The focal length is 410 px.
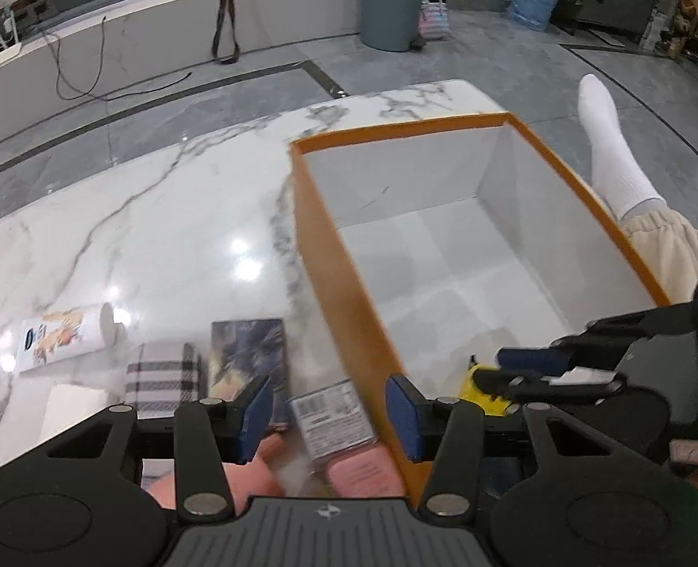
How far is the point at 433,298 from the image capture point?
0.359 metres

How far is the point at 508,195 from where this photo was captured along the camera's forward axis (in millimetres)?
386

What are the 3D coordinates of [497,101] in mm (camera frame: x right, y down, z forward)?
(558, -672, 1363)

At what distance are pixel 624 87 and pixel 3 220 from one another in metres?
2.507

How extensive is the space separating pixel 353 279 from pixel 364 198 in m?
0.157

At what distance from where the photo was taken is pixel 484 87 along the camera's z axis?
4.632 ft

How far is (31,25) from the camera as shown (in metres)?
0.985

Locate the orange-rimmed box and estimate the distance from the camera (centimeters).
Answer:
(354, 298), 23.9 centimeters

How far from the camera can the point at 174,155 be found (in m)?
0.450

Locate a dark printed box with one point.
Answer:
(246, 354)

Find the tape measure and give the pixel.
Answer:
[492,406]

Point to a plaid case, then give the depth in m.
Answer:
[163,379], 0.277 m

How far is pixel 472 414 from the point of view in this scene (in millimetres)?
95

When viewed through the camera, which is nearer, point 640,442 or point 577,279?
point 640,442

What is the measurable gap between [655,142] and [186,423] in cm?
201.4

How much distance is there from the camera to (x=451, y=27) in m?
1.765

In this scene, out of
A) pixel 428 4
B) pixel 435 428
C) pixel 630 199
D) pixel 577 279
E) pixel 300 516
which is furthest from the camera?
pixel 428 4

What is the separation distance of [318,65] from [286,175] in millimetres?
1186

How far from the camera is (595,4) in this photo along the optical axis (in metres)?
1.861

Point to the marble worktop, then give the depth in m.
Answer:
(116, 226), 0.383 m

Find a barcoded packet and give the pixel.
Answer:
(332, 417)

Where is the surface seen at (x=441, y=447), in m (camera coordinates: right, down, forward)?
(0.020, 0.034, 0.081)

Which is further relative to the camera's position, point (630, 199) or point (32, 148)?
point (32, 148)
